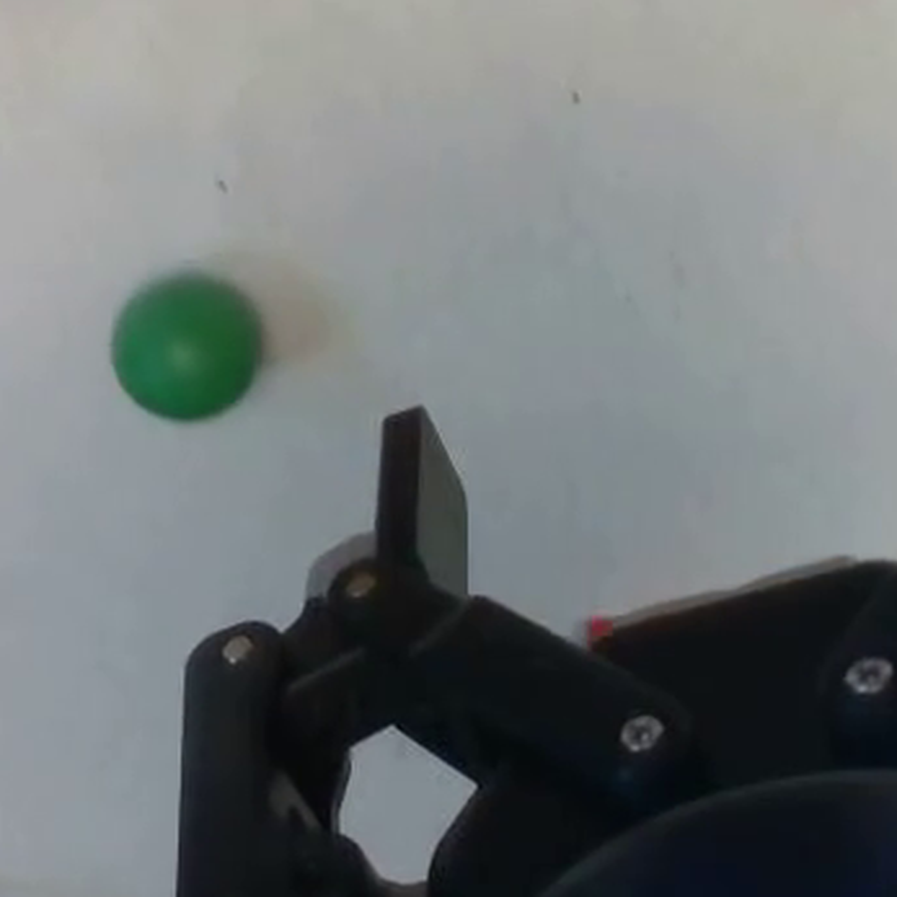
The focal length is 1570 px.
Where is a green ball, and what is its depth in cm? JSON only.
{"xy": [184, 334], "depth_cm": 45.0}
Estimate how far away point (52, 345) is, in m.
0.499
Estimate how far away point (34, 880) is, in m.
0.698
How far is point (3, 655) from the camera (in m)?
0.599
